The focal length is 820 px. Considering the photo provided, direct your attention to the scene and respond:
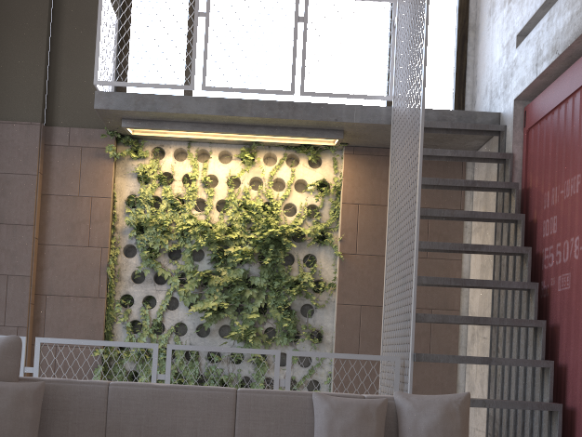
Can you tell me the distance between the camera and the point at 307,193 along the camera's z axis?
8409 mm

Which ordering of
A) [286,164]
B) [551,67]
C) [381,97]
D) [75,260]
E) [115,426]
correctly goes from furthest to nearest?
[286,164] > [75,260] > [381,97] > [551,67] > [115,426]

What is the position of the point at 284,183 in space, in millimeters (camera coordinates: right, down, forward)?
(-66, -347, 8477)

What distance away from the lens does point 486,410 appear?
714cm

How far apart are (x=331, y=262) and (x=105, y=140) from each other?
2.58 m

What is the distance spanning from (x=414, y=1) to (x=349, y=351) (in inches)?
129

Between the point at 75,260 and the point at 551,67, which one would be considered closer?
the point at 551,67

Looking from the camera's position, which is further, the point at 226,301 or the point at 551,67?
the point at 226,301

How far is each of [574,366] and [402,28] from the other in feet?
10.7

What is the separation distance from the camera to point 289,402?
385cm

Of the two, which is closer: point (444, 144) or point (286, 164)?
point (444, 144)

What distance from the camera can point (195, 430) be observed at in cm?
381

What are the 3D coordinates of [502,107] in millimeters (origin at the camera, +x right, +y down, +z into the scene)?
(1885, -974, 7563)

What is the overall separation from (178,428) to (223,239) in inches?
174

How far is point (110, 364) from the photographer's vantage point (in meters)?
8.03

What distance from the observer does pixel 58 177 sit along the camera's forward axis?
26.8 feet

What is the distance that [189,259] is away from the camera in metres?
8.16

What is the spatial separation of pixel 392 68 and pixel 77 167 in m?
3.21

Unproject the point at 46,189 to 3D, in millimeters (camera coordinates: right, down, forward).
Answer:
(-2442, -290, 8153)

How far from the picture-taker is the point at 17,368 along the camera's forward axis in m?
3.73

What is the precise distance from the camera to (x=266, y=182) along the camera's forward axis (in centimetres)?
840

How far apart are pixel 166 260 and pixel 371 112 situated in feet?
8.20

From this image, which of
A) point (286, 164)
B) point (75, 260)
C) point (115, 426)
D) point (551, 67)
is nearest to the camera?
point (115, 426)
